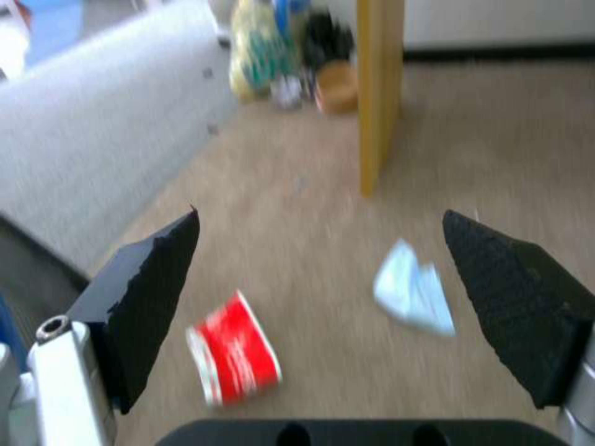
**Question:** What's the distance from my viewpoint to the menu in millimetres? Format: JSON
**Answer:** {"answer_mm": null}

